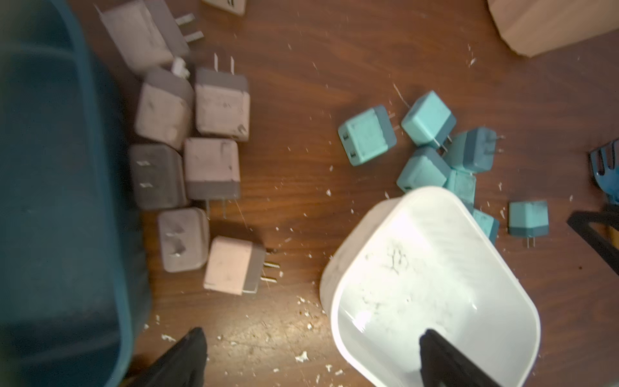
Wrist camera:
Someone sharing the camera's viewpoint is told to glance toward the blue bin at (76, 292). With 12 o'clock straight ahead, should they glance nearer 3 o'clock or 9 o'clock?
9 o'clock.

Should a hand pushing the plug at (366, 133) toward the gripper rest on its right side, camera's view?
Yes.

Swiping the plug away from the gripper: right or left, from the camera's view?
Right.

